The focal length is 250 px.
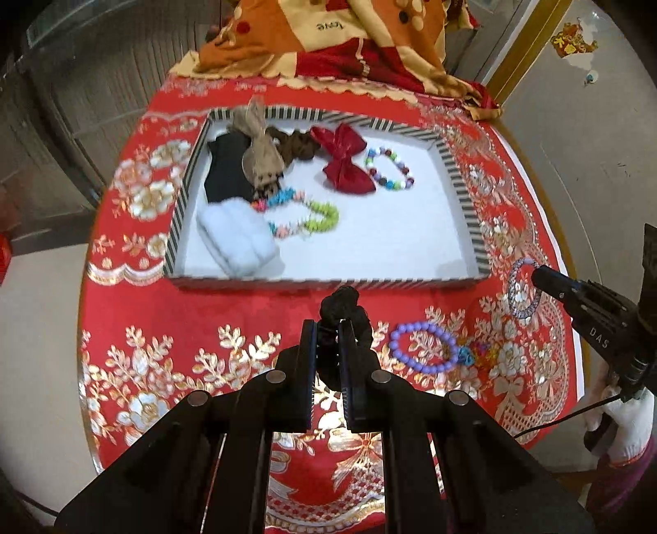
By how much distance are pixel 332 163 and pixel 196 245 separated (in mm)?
170

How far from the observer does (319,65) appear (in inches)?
14.24

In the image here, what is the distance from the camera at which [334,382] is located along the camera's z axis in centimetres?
12.3

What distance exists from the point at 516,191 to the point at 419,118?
0.239m

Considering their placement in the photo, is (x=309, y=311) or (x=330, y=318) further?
(x=309, y=311)

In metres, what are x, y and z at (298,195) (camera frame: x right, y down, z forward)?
(-0.029, -0.077, 0.262)

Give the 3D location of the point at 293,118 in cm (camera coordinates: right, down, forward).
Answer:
(-4.1, -19.8, 29.0)

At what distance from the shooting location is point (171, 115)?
29.3cm

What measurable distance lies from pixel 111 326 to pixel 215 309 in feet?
0.403

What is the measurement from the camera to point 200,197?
0.250 meters

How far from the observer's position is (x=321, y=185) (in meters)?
0.281

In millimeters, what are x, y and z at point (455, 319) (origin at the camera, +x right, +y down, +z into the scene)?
(148, 58, 257)

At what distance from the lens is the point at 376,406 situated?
0.068m

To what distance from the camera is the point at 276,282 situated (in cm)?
20.5

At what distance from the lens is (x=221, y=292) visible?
22.3 cm

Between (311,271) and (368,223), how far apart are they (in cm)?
8.6

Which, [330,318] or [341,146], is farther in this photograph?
[341,146]

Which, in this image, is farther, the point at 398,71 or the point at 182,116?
the point at 398,71

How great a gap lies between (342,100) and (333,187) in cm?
20.9

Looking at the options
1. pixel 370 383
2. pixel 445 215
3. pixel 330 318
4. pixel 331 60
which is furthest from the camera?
pixel 331 60

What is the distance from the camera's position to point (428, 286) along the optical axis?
246mm

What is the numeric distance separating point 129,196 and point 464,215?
42.2cm

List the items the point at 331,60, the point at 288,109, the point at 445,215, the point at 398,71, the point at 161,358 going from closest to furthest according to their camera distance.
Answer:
1. the point at 161,358
2. the point at 288,109
3. the point at 445,215
4. the point at 331,60
5. the point at 398,71
